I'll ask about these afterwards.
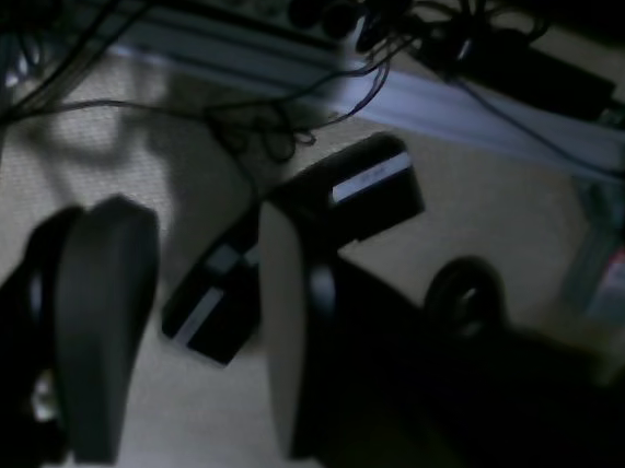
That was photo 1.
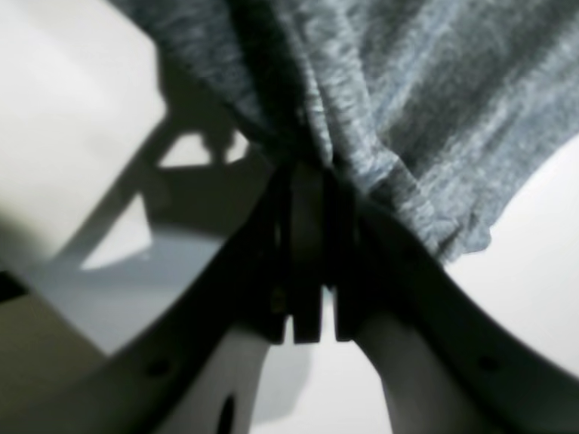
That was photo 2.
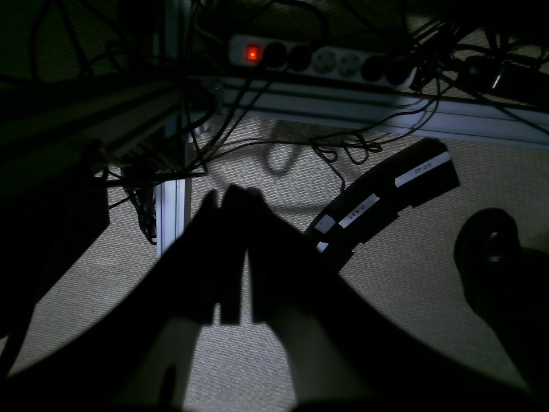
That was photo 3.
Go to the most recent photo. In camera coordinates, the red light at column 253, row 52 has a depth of 61.5 centimeters.
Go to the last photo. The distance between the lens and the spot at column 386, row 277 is 89.1 centimeters.
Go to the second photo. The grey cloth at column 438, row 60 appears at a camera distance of 14.5 centimeters.
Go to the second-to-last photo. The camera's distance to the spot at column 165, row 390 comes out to 5.5 centimeters.
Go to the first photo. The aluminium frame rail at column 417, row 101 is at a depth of 85.3 centimeters.
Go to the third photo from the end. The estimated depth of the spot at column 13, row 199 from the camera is 79.4 centimeters.
